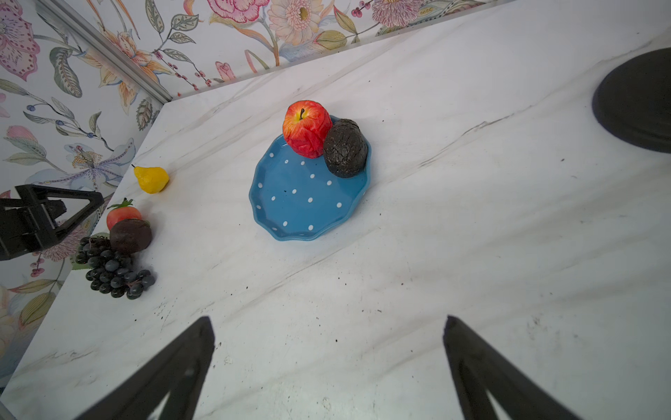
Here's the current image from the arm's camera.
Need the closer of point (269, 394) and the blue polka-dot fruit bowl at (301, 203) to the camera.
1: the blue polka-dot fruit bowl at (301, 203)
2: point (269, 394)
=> 2
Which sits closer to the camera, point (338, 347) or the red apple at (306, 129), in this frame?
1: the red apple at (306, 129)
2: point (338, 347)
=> 2
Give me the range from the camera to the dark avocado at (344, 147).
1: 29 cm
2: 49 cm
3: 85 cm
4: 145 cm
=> 1
